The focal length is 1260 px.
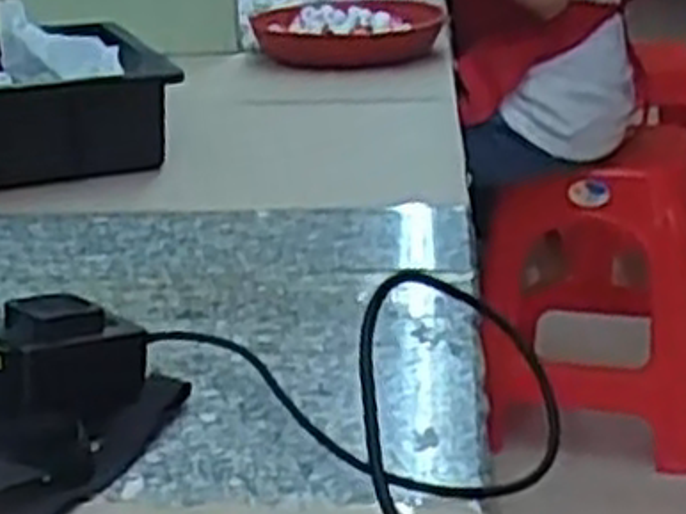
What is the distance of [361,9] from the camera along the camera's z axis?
5.490 ft

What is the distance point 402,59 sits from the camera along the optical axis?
1577 mm

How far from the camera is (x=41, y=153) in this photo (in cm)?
111.5

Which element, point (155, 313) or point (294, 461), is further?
point (155, 313)

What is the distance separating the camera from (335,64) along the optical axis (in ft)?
5.13

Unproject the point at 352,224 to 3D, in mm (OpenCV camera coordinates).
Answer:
(8, -25, 993)

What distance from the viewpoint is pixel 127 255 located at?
952 millimetres

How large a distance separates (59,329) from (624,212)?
1.55 m

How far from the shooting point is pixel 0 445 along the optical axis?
1.951 ft

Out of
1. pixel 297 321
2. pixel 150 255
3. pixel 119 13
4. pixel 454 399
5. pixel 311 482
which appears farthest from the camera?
pixel 119 13

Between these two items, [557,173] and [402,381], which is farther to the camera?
[557,173]

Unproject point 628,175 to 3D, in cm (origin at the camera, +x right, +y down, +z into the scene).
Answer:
(46.1, -13.2, 205.5)

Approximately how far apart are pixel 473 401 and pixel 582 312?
5.993 ft

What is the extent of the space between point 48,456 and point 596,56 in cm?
154.9

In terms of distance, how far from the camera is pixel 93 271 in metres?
0.92

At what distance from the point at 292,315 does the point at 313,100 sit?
2.223 ft

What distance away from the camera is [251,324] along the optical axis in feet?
2.61

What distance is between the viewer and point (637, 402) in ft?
7.01

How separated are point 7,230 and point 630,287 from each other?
5.666 feet

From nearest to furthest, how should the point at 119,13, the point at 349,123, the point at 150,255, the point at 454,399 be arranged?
the point at 454,399, the point at 150,255, the point at 349,123, the point at 119,13

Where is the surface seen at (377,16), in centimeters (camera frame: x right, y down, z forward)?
(4.6, -31.7, 167.3)

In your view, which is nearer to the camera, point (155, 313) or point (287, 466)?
point (287, 466)

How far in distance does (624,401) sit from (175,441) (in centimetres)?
160.2
